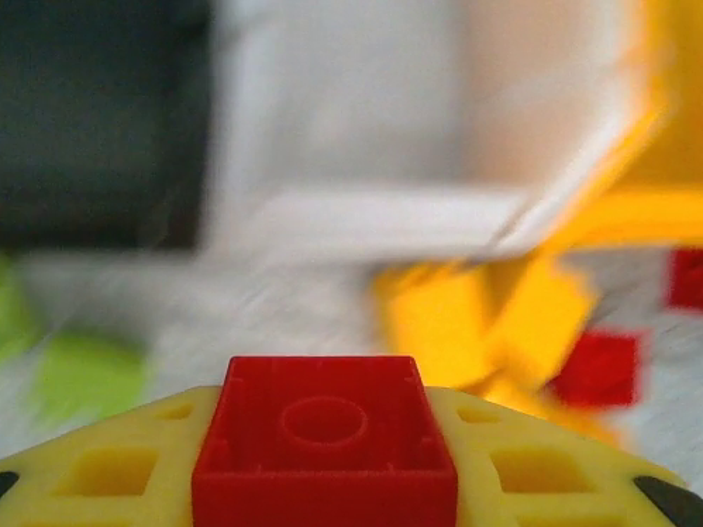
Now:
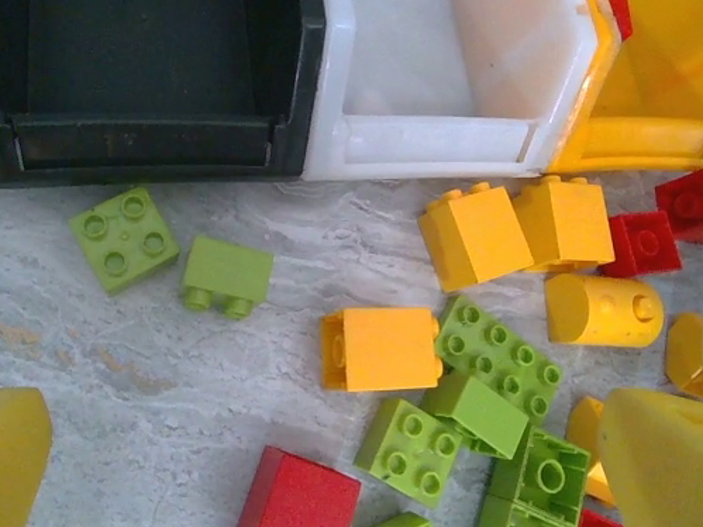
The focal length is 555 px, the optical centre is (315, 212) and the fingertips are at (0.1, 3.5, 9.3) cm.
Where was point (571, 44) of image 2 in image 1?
[597, 114]
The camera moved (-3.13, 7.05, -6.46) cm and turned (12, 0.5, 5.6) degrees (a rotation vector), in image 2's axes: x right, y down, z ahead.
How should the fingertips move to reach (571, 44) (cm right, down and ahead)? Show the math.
Same point in image 1: (597, 114)
Lens distortion: small
Corrected for the turn = (597, 114) rotated by (-12, -0.5, -5.6) degrees = (580, 205)
Disparity in y = 205 - 44 = 161 px
Pixels from centre = 205 - 212 = -7 px
Depth = (focal length × move down - pixels from centre × move ahead) / disparity = (555 × 7.05 - (-7) × (-6.46)) / 161 = (3912.75 - 45.22) / 161 = 3867.53 / 161 = 24.0 cm
Right of the camera = (x - centre x) × depth / focal length = (571 - 315) × 24.0 / 555 = 11.1 cm
Down from the camera = (y - centre y) × depth / focal length = (44 - 212) × 24.0 / 555 = -7.3 cm
Offset = (right, down, depth) - fingertips = (11.1, -7.3, 24.0) - (0.1, 3.5, 9.3) = (11.0, -10.8, 14.7) cm
Would the fingertips close on that exact spot? no
